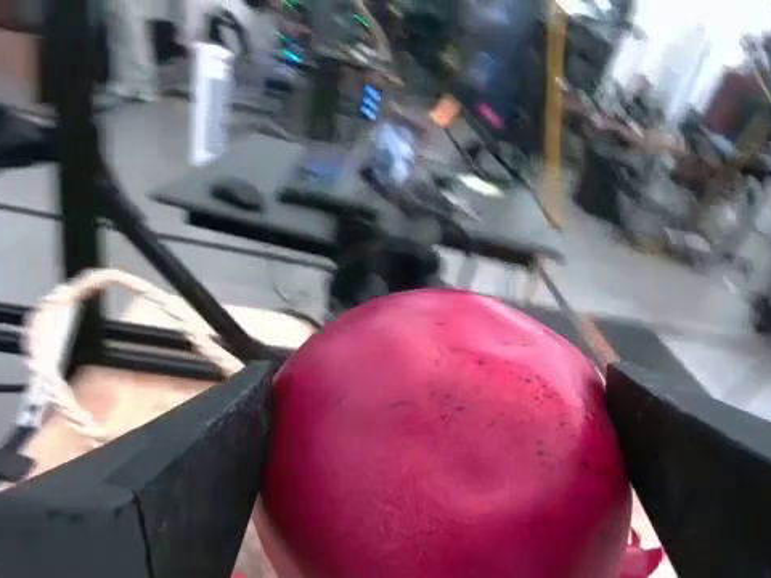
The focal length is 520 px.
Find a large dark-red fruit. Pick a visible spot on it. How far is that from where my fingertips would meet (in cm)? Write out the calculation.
Where the fingertips would meet: at (447, 381), depth: about 10.9 cm
Large dark-red fruit: at (445, 474), depth: about 8.4 cm
Forward = object depth - fingertip depth = 8.4 - 10.9 = -2.5 cm
Right of the fingertips: about -0.3 cm
Down from the fingertips: about 1.1 cm
Straight-line distance = sqrt(forward^2 + right^2 + down^2) = sqrt((-2.5)^2 + (-0.3)^2 + 1.1^2) = 2.7 cm
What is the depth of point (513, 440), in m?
0.09
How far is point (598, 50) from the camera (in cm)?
510.6
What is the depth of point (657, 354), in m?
2.93
